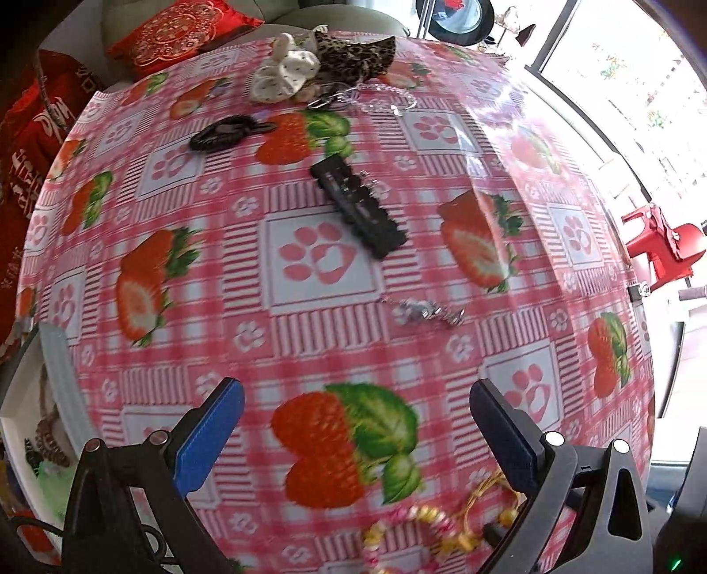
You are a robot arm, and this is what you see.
Q1. Would the spot at (449, 85) be farther from the viewpoint than the spot at (246, 273)?
A1. yes

Q2. I'm wondering how far the spot at (207, 334) is from the spot at (158, 359). (Unit: inches)
A2. roughly 1.7 inches

Q3. Measure how far the spot at (246, 273) and the spot at (509, 395) are from each other. (Unit: inches)
A3. roughly 7.6 inches

Q4. From the camera, how far is the spot at (158, 359) (inches)?
A4. roughly 5.7 inches

Q5. Camera distance of the spot at (130, 360) (inches)?
A5. roughly 5.6 inches

Q6. Report the depth value at the spot at (317, 339). (Unit: inches)
A6. roughly 6.2 inches

